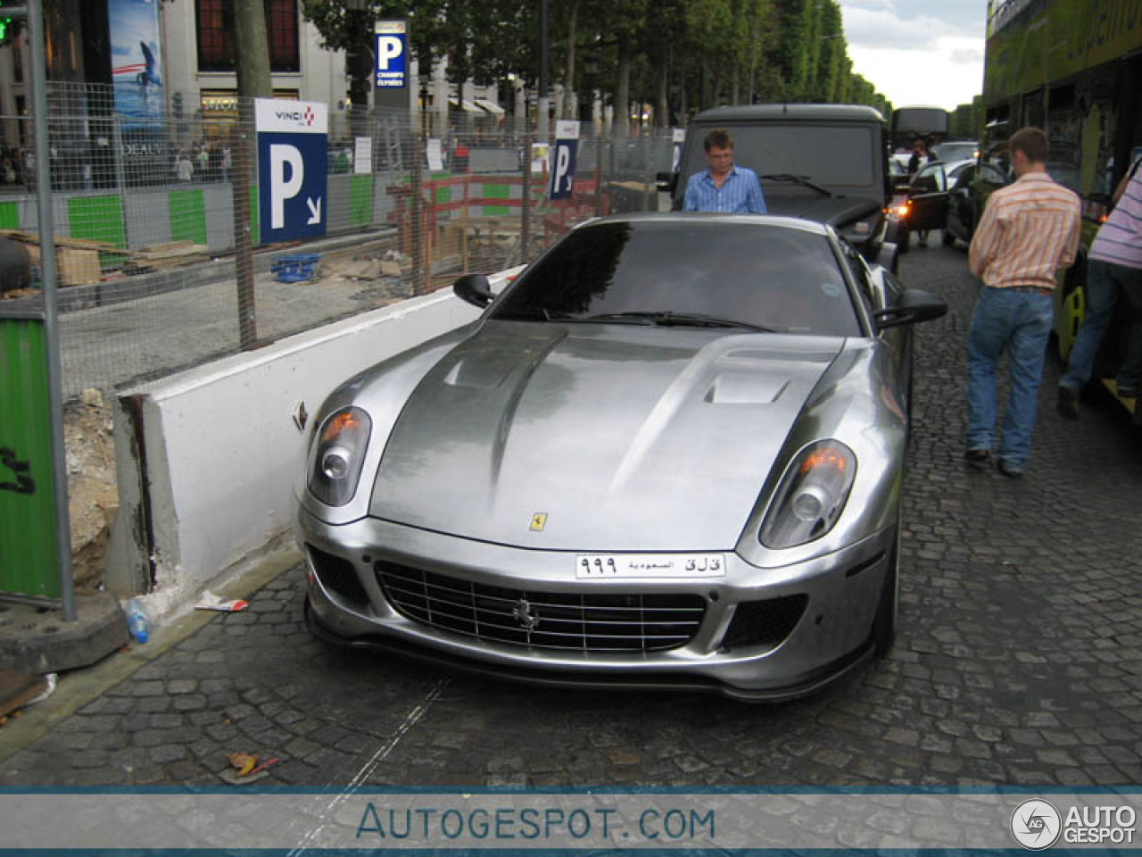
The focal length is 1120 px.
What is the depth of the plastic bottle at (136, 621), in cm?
395.5
